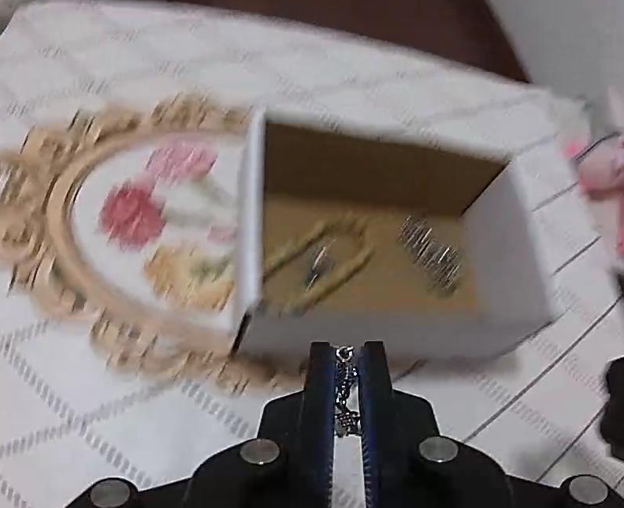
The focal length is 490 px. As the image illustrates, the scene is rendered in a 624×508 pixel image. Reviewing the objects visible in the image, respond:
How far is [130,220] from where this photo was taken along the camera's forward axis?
11.34 inches

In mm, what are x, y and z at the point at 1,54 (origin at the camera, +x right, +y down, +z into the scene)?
(-264, -162, 319)

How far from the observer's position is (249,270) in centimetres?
21.5

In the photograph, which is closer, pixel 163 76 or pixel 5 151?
pixel 5 151

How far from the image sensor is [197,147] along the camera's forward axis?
329 mm

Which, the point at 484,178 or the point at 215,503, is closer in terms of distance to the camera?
the point at 215,503

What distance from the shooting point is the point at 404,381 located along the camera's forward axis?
0.941 feet

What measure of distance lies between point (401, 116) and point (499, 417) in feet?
0.85

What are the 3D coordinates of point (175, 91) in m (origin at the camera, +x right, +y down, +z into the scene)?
(-0.107, -0.124, 0.348)

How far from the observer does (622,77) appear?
859mm

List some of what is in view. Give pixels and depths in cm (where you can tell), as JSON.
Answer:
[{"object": "open white box", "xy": [519, 261], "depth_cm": 29.0}, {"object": "thin silver chain", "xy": [346, 393]}, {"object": "gilt-framed tray", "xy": [87, 214], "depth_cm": 28.1}]

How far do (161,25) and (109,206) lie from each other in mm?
195

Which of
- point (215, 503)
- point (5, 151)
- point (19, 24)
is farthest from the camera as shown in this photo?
point (19, 24)

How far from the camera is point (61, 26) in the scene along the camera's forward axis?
1.149ft

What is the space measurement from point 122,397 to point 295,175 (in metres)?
0.17

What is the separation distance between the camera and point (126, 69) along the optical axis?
34.6cm

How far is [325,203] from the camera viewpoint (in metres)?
0.33

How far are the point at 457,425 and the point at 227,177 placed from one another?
22.1cm
